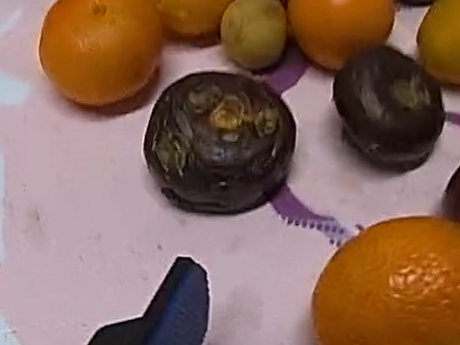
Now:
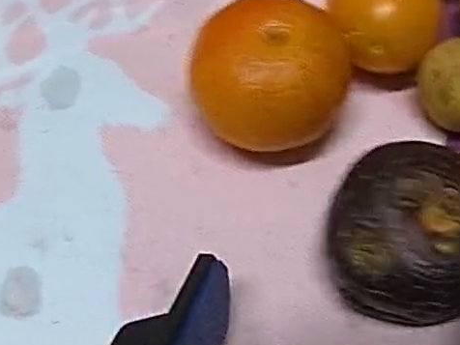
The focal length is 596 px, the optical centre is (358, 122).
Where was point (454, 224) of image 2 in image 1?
[236, 120]
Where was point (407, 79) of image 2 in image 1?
[216, 36]
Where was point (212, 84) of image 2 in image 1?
[54, 55]
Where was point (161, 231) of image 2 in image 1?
[30, 177]
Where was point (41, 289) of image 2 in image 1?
out of view
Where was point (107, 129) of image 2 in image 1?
out of view
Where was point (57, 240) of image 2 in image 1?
out of view
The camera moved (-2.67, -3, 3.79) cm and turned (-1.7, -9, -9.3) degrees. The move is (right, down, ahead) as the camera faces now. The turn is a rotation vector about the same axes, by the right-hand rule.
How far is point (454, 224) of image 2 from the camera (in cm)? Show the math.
In image 1: (236, 120)
Lens distortion: small
Without the rotation = (236, 120) rotated by (1.7, 9, 9.3) degrees = (334, 91)
Disparity in y = 91 - 224 = -133 px
Pixels from centre = 91 - 122 = -31 px
Depth = (focal length × move down - pixels from centre × move ahead) / disparity = (596 × (-3) - (-31) × 3.79) / (-133) = (-1788 - (-117.49)) / (-133) = -1670.51 / (-133) = 12.6 cm
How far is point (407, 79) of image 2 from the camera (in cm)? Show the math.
In image 1: (216, 36)
Lens distortion: small
Without the rotation = (216, 36) rotated by (1.7, 9, 9.3) degrees = (328, 6)
Disparity in x = 328 - 407 = -79 px
Pixels from centre = 328 - 358 = -30 px
Depth = (focal length × move right - pixels from centre × move ahead) / disparity = (596 × (-2.67) - (-30) × 3.79) / (-79) = (-1591.32 - (-113.7)) / (-79) = -1477.62 / (-79) = 18.7 cm
